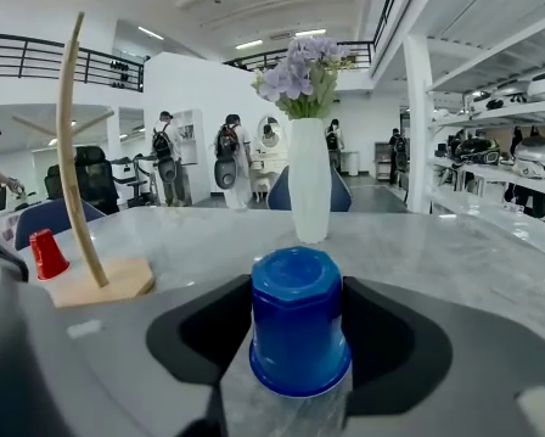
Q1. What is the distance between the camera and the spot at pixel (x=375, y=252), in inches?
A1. 10.4 inches.

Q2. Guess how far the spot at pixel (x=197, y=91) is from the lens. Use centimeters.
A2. 313.9 centimeters.

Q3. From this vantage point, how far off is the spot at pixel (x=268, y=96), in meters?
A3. 0.226 meters.

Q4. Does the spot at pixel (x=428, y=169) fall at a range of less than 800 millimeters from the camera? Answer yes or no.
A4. No.

